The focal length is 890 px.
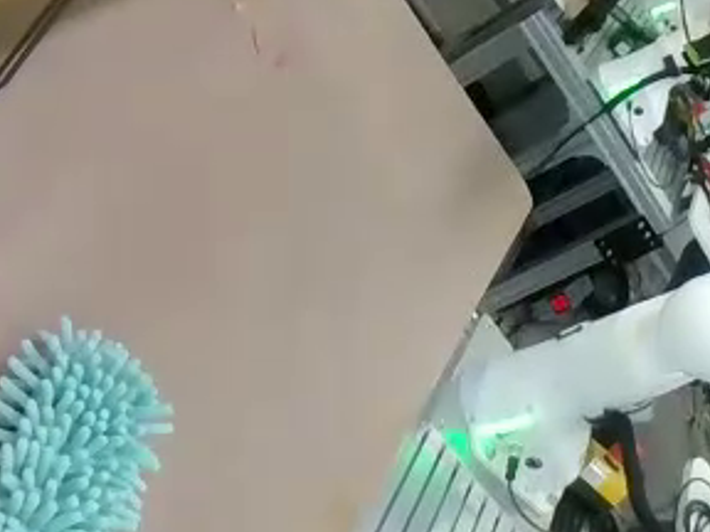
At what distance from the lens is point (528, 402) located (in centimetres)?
103.1

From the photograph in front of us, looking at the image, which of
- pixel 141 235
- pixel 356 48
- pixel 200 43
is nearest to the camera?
pixel 141 235

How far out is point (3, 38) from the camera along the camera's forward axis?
616mm

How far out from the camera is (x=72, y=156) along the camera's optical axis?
627 millimetres

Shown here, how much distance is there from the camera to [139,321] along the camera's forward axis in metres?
0.62

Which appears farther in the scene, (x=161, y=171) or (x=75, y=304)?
(x=161, y=171)

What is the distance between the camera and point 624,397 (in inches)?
38.86

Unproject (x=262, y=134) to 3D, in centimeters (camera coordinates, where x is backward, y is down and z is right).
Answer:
(-79.3, -11.7, -8.4)

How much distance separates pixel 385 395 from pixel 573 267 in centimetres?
155.8

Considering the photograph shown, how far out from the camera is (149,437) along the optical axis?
22.90 inches

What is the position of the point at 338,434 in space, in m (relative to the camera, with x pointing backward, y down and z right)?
(-0.715, 0.135, -0.015)

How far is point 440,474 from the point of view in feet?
3.32

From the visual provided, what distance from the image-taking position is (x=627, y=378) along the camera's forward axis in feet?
3.19

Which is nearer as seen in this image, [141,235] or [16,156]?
[16,156]

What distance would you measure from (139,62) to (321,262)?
0.23 m

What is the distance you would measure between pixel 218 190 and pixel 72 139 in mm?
137

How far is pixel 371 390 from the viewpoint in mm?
767

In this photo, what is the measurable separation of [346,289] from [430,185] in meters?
0.22

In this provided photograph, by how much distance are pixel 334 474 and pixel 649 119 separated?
5.158ft

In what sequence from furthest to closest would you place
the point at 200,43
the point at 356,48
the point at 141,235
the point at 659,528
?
the point at 659,528 > the point at 356,48 > the point at 200,43 > the point at 141,235

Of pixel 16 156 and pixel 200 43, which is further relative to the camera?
pixel 200 43

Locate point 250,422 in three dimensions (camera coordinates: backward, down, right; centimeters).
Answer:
(-65.2, 11.3, -7.9)
